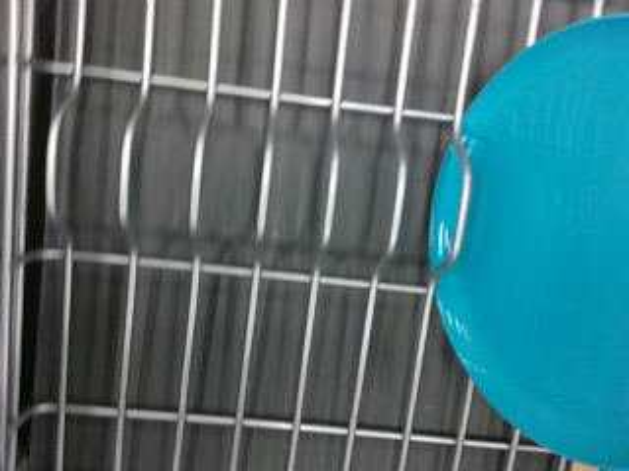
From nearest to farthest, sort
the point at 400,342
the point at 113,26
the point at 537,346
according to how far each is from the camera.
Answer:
1. the point at 537,346
2. the point at 113,26
3. the point at 400,342

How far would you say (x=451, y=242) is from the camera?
306mm

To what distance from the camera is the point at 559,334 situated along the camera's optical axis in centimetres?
26.9

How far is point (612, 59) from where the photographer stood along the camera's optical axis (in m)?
0.24

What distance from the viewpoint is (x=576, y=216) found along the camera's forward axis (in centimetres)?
26.9

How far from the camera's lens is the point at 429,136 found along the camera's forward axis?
1.055 ft

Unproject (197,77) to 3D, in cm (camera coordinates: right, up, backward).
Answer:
(-6.5, 8.1, -30.9)

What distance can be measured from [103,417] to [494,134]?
253 millimetres

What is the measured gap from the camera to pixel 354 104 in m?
0.31

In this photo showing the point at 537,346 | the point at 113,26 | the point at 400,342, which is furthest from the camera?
the point at 400,342

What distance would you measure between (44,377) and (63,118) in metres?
0.14

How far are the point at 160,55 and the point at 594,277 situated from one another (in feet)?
0.76

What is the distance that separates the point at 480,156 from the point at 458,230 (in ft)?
0.14

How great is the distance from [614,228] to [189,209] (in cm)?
20.4

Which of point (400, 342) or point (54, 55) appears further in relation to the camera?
point (400, 342)

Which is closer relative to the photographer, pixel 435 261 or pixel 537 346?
pixel 537 346

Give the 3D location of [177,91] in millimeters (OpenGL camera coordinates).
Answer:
(-75, 73, -308)

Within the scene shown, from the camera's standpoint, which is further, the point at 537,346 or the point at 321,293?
the point at 321,293

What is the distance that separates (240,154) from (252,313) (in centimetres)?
8.3

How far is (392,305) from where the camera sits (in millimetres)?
333

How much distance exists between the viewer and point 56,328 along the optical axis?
1.042 ft

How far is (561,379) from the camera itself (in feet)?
0.87

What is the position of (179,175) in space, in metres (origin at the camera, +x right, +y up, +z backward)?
(-0.076, 0.031, -0.315)
